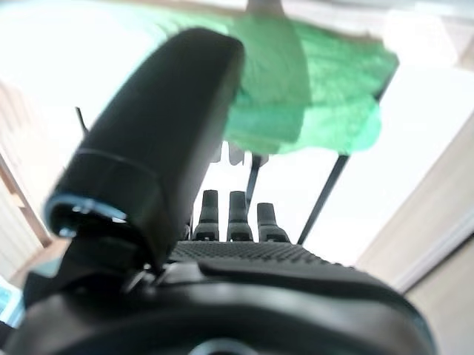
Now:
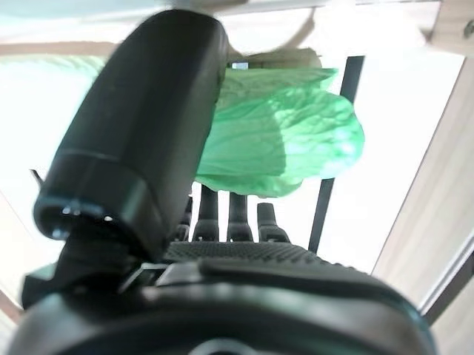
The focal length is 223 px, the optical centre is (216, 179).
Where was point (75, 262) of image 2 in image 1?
on the gripper
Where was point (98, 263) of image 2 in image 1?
on the gripper
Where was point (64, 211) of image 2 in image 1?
on the gripper
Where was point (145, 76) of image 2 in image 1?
moved
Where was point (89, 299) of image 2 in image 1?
on the gripper
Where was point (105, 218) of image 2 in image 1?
on the gripper
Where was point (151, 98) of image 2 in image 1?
moved
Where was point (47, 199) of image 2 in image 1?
on the gripper
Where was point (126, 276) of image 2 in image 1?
on the gripper
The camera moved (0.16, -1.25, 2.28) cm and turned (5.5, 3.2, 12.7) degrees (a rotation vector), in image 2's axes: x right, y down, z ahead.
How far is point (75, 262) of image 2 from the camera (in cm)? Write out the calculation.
In image 1: it moves with the camera, so can't triangulate
Depth ≈ 5.2 cm
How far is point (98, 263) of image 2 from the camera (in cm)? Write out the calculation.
In image 1: it moves with the camera, so can't triangulate
Depth ≈ 5.2 cm
